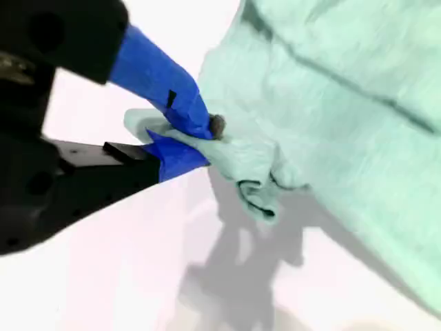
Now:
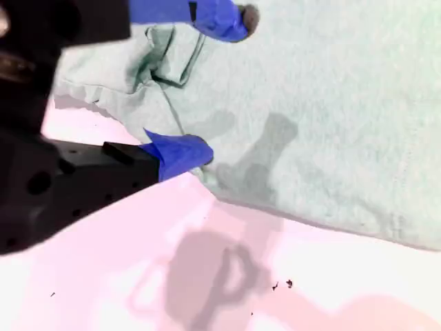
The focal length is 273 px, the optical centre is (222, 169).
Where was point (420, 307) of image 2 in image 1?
out of view
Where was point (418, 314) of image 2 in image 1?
out of view
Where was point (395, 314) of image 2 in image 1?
out of view
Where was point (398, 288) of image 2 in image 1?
out of view
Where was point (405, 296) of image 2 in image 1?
out of view
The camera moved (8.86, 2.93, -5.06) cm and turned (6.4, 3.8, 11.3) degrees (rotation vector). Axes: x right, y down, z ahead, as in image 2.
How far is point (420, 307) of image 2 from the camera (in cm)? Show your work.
Match in image 1: out of view, so can't triangulate
Depth by eye ≈ 8.6 cm
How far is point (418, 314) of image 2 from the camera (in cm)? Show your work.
Match in image 1: out of view, so can't triangulate
Depth by eye ≈ 8.6 cm
